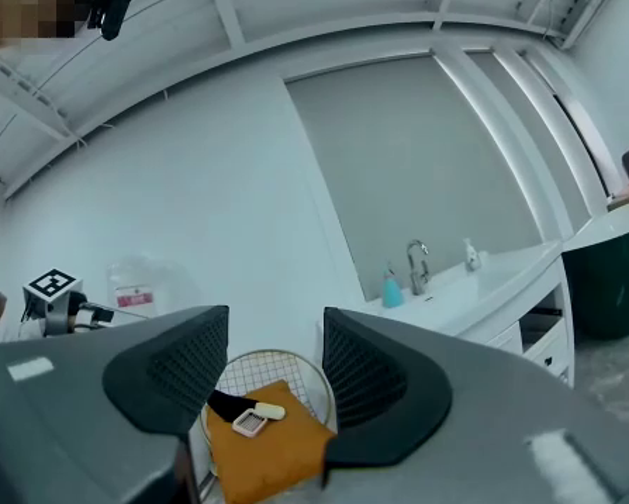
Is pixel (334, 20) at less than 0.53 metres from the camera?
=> No.
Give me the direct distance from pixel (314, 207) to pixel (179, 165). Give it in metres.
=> The real-world distance between pixel (314, 207) and pixel (179, 165) is approximately 0.933 metres.
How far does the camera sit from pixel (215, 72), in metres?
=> The estimated depth of pixel (215, 72) from the camera is 1.213 metres.
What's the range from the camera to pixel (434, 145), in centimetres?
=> Looking through the camera, pixel (434, 145) is about 132.3 centimetres away.
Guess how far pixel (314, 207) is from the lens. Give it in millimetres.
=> In camera coordinates, pixel (314, 207) has a depth of 1108 millimetres.
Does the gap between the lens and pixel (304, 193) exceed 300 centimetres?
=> No.
